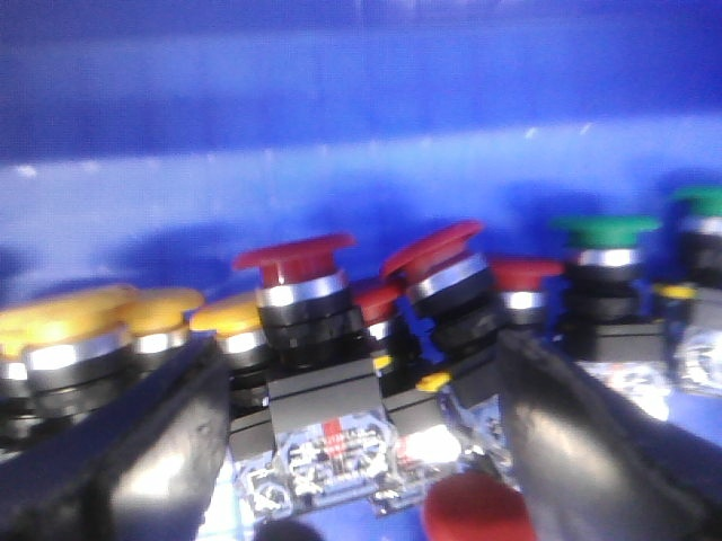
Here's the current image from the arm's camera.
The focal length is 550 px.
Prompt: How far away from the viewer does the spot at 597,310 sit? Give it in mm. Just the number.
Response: 201

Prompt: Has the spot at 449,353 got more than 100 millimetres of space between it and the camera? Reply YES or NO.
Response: YES

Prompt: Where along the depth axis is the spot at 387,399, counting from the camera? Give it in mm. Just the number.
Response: 194

